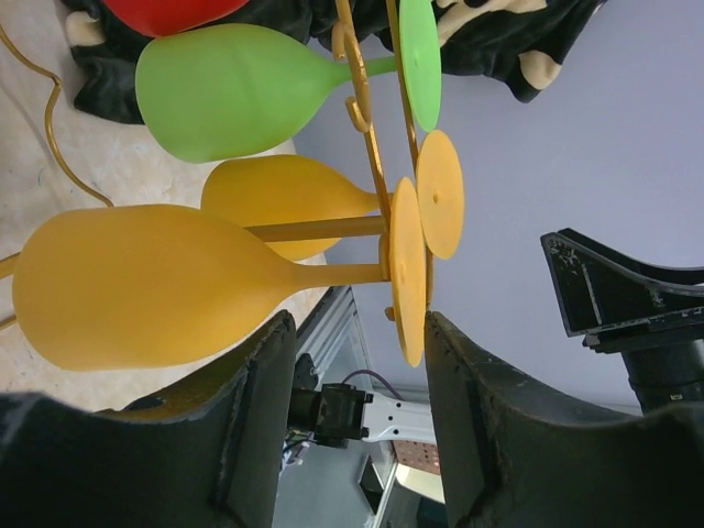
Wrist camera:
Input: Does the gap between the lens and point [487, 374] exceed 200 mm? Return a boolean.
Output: false
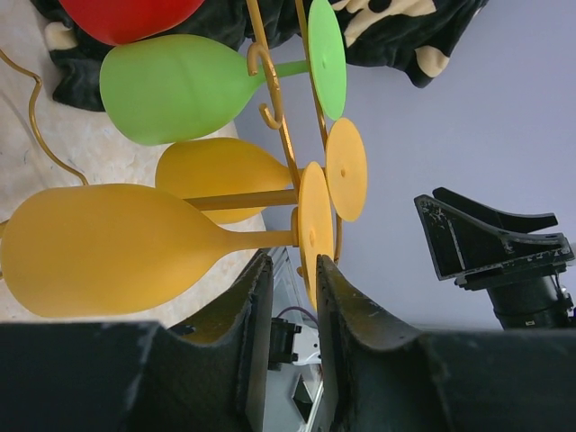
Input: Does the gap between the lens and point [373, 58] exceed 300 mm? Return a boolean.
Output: true
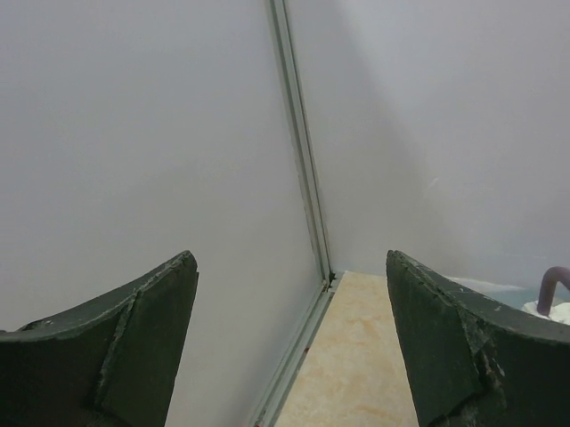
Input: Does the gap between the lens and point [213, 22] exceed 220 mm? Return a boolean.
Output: true
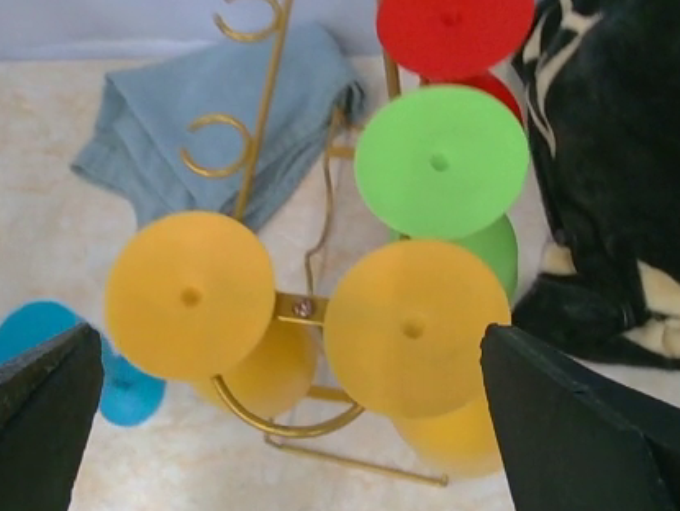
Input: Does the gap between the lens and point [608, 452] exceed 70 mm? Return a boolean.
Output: true
